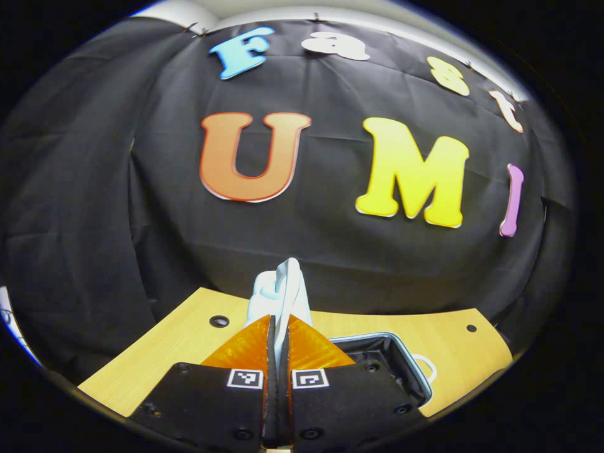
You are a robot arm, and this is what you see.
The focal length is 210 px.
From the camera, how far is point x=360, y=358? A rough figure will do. It's roughly 354 mm from the lens.
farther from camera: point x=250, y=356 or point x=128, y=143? That's point x=128, y=143.
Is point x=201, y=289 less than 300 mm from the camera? no
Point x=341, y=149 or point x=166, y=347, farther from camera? I'd go with point x=341, y=149.
